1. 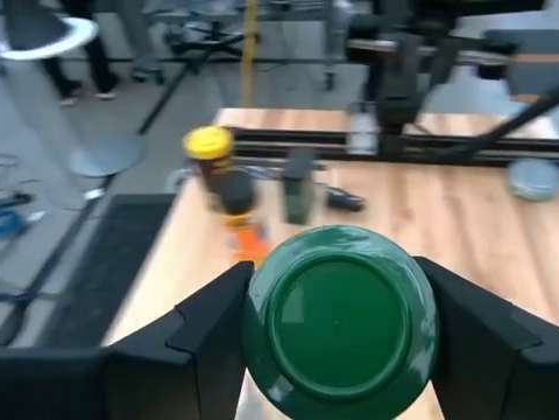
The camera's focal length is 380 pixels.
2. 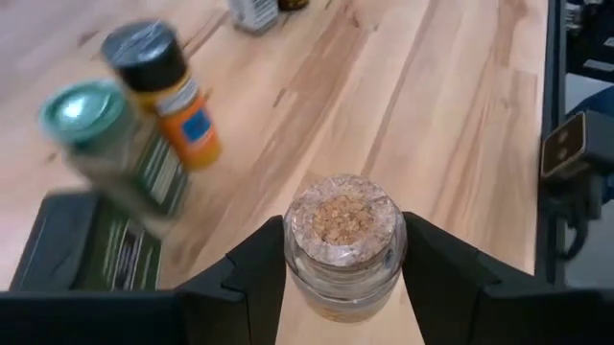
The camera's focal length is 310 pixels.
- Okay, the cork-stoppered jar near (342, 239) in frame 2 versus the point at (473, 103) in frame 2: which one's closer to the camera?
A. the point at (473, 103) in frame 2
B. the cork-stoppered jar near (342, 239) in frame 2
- B
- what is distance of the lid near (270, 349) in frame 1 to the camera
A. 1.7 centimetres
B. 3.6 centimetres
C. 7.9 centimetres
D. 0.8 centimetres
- C
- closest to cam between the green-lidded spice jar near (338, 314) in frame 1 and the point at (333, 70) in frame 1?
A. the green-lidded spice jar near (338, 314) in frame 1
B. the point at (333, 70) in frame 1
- A
